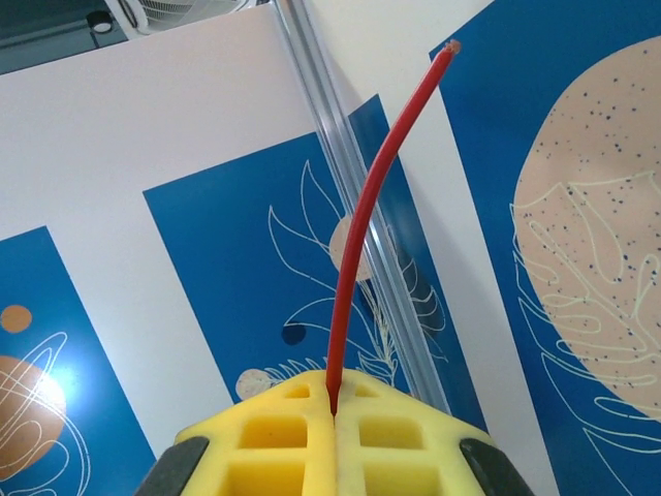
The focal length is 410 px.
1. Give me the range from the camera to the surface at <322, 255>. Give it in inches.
About 23.5 inches from the camera.
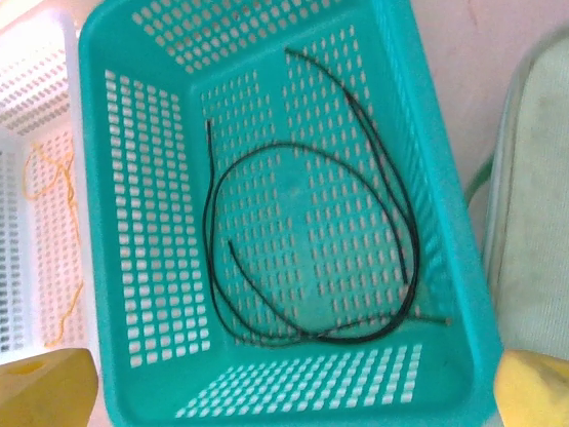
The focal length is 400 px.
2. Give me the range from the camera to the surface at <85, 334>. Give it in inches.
About 17.4 inches from the camera.
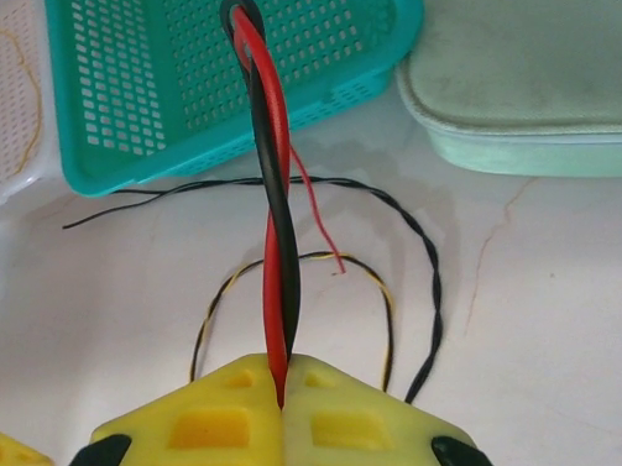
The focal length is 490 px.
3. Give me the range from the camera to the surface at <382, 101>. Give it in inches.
About 14.3 inches from the camera.
